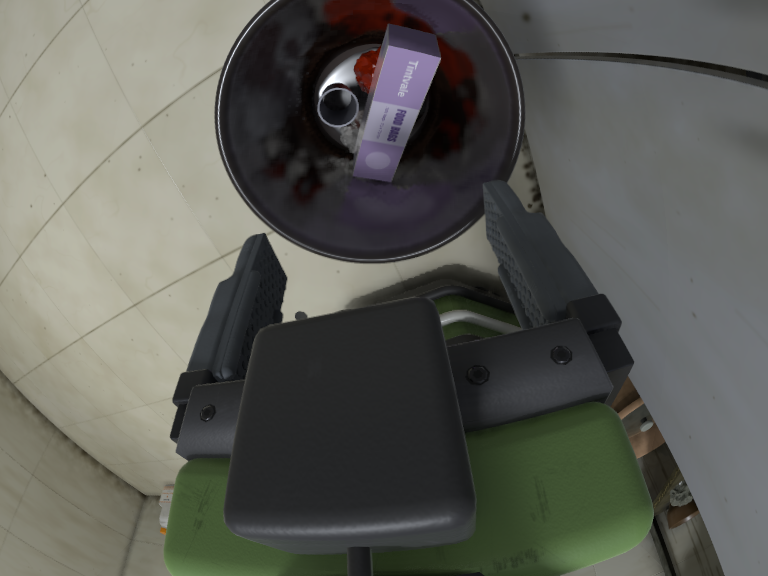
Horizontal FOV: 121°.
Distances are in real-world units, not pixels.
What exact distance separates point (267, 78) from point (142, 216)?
1.509ft

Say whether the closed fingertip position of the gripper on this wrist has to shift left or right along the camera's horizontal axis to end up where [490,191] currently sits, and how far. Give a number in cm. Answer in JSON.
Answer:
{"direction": "right", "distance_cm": 4.5}

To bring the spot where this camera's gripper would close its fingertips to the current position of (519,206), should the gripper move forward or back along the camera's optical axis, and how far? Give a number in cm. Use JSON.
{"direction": "back", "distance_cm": 3.2}

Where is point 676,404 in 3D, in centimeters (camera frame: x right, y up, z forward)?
(28.0, -11.1, 25.5)

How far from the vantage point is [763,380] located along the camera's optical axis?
128 mm

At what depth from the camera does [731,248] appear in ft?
0.471

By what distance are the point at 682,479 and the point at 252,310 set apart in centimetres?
83.4

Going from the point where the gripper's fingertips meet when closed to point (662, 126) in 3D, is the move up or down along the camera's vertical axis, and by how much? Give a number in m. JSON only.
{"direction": "up", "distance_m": 0.081}

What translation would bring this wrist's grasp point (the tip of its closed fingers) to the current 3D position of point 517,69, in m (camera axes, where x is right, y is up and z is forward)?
(0.115, 0.159, 0.095)

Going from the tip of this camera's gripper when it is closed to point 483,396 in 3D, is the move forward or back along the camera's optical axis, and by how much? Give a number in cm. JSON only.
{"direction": "back", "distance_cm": 9.2}

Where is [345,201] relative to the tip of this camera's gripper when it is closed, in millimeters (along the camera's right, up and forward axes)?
(-43, 78, 263)

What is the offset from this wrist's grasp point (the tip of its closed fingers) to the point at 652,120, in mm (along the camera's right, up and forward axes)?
(183, 88, 22)

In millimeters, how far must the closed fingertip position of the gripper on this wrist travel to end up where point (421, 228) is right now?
221

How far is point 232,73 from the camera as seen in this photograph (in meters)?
0.251

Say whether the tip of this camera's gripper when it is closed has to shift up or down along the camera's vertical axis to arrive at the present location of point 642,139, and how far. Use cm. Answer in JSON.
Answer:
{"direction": "up", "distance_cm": 8.3}

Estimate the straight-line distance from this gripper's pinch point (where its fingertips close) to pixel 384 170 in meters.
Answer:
0.332

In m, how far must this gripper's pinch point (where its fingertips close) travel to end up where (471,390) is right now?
0.102

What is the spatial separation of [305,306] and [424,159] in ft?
1.337

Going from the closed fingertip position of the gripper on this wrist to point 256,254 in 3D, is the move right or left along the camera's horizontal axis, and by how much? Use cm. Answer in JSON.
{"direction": "left", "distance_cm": 4.9}

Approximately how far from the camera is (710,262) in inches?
6.65
